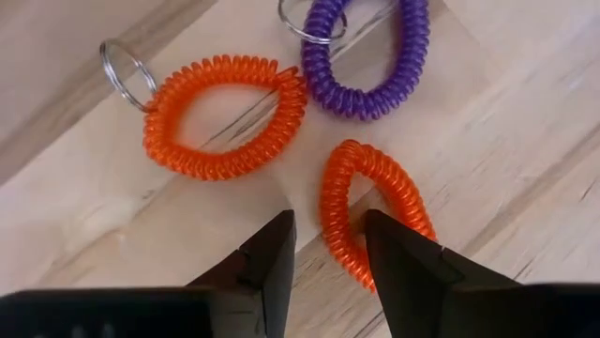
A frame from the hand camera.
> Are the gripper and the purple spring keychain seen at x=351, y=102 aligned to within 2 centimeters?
No.
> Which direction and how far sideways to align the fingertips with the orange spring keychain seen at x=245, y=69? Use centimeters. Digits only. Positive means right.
-2.9
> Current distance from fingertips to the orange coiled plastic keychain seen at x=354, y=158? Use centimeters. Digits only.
2.6
